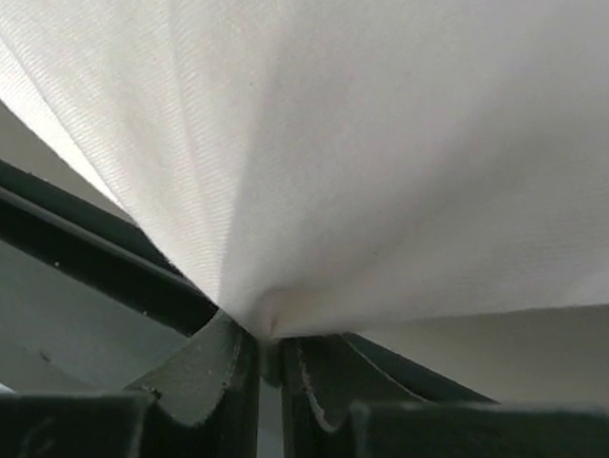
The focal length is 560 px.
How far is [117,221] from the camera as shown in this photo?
0.18m

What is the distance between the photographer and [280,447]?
0.21 metres

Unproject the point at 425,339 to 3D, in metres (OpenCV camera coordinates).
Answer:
(0.032, 0.029, 0.150)

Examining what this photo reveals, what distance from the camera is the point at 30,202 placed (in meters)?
0.19

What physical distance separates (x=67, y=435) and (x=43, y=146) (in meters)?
0.14

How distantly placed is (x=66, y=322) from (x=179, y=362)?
14.8cm

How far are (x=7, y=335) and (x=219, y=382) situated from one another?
0.20m

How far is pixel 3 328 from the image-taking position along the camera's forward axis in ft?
0.78

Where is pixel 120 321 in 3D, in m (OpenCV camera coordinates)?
(-0.066, 0.033, 0.200)

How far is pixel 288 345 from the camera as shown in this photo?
97 millimetres

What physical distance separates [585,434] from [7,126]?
0.546ft

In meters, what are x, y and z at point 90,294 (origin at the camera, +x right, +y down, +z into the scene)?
(-0.076, 0.023, 0.197)

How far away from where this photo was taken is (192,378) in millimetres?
80

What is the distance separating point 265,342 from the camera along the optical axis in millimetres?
109

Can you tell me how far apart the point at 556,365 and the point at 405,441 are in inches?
4.78

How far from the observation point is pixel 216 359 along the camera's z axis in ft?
0.29

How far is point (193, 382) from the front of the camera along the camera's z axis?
7.7 centimetres

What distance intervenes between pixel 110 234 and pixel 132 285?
2.0cm
